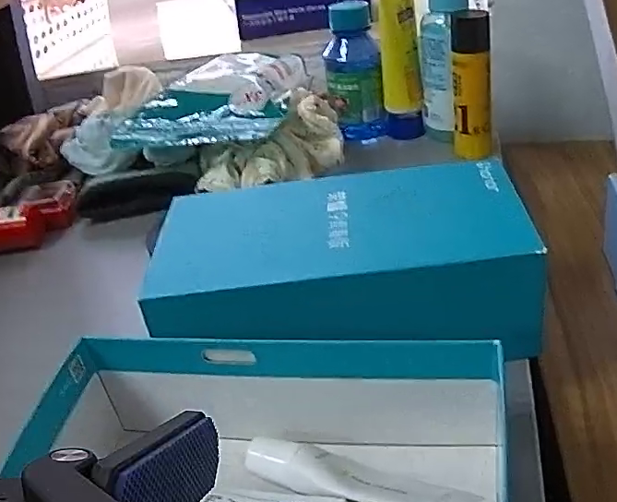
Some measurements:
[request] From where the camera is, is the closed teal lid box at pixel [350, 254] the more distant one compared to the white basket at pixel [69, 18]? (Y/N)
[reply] N.
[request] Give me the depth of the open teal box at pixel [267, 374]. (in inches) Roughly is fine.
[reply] 10 inches.
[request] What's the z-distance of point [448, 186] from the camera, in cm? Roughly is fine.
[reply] 31 centimeters.
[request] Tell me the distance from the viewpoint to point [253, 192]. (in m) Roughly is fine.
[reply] 0.33 meters.
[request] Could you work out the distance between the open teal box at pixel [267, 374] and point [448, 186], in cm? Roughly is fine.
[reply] 12 centimeters.
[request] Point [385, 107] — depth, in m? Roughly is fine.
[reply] 0.49 meters.
